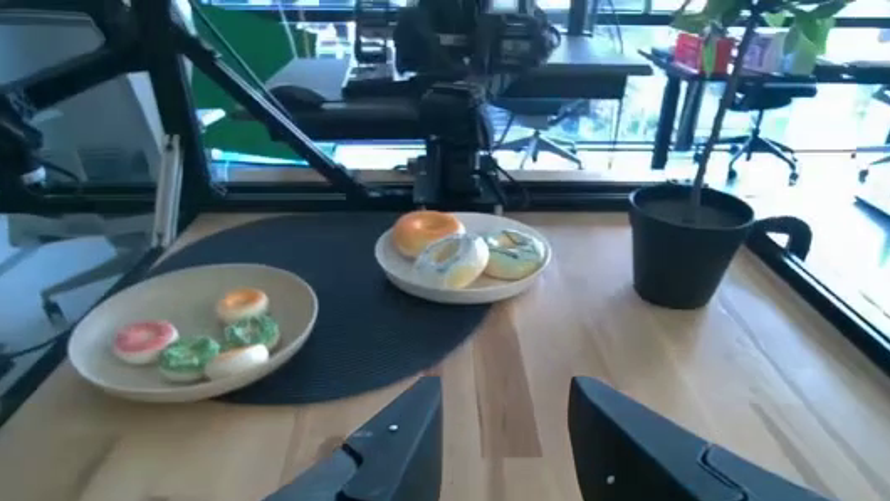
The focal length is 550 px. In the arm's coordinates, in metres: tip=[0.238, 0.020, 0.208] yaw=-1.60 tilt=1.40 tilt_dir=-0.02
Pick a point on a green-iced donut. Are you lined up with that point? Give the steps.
Green-iced donut: at (254, 330)
Where the gripper would land if it went straight down: below the image
Gap right in the image ≈ -0.194 m
Gap up in the image ≈ 0.311 m
Image right, in the arm's axes = (cos(yaw), sin(yaw)) = (cos(-1.60), sin(-1.60)) = (-0.029, -1.000)
Image up, in the arm's axes = (-sin(yaw), cos(yaw)) = (1.000, -0.029)
Move = gap right × image right + gap up × image up = -0.194 × (-0.029, -1.000) + 0.311 × (1.000, -0.029) = (0.317, 0.185) m
Goal = tip + move = (0.238, 0.020) + (0.317, 0.185) = (0.555, 0.205) m
Distance to move = √(0.317² + 0.185²) = 0.367 m
Lined up (within 0.02 m)? 0.367 ≥ 0.02, so no
